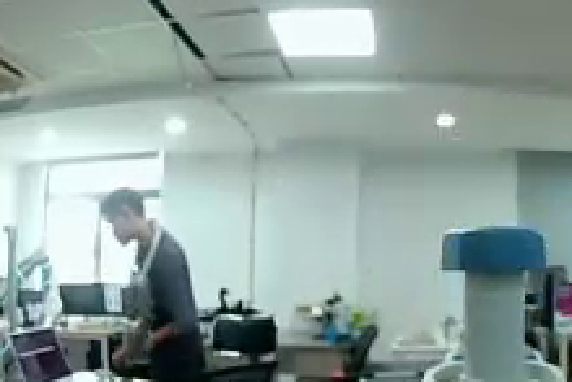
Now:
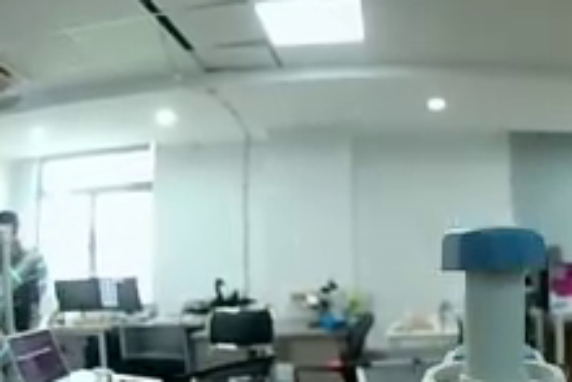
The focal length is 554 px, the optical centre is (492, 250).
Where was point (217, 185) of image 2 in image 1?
[224, 195]
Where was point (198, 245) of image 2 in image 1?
[204, 254]
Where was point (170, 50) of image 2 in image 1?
[182, 58]
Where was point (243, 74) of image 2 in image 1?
[253, 84]
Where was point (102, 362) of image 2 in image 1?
[104, 365]
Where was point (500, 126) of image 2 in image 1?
[507, 143]
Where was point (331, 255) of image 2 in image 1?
[336, 268]
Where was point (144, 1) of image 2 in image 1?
[157, 7]
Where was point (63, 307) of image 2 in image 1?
[67, 310]
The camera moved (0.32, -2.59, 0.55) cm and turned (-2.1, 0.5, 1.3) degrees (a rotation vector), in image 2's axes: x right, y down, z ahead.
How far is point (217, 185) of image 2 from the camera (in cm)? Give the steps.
Match in image 1: (224, 195)
Lens distortion: too large to triangulate
Depth ≈ 494.1 cm
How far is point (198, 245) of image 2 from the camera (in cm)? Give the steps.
Match in image 1: (204, 254)
Lens distortion: too large to triangulate
Depth ≈ 486.8 cm
